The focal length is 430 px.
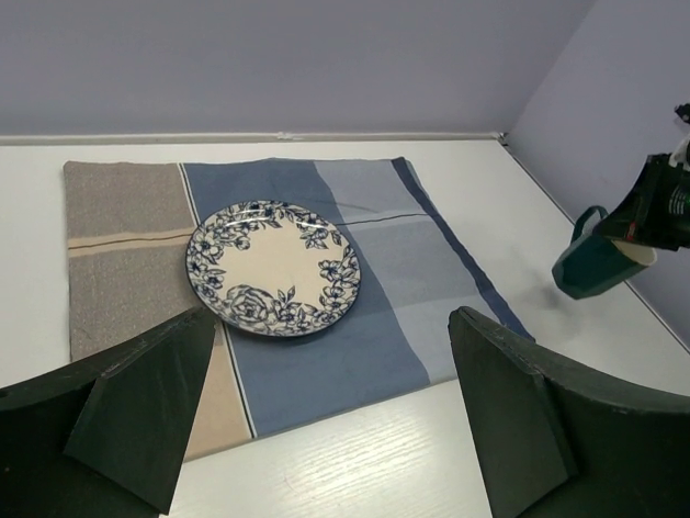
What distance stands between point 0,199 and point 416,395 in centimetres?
53.6

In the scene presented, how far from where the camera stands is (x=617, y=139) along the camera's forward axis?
782 mm

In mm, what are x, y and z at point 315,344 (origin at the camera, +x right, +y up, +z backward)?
(-34, -97, -489)

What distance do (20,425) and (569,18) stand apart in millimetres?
992

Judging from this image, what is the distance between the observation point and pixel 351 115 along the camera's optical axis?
2.559 feet

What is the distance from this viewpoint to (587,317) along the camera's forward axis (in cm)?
65.4

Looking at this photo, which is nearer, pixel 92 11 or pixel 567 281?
pixel 92 11

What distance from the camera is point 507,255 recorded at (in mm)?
697

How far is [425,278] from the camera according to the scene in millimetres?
604

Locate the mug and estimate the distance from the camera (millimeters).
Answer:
[592, 267], 551 millimeters

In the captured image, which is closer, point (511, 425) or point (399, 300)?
point (511, 425)

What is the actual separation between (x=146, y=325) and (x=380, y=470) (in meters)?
0.282

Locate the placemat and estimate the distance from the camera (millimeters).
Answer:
(400,291), 575 millimeters

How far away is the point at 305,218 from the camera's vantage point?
0.600 m

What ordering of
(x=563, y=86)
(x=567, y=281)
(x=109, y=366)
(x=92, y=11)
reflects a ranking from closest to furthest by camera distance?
1. (x=109, y=366)
2. (x=92, y=11)
3. (x=567, y=281)
4. (x=563, y=86)

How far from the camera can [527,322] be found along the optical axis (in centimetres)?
61.0

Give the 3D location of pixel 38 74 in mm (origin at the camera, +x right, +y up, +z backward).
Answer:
(-382, 230, -536)

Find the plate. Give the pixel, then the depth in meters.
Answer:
(273, 267), 0.541 meters

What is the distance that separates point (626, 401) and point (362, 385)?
1.403ft

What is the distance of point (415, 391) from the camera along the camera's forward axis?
19.26 inches
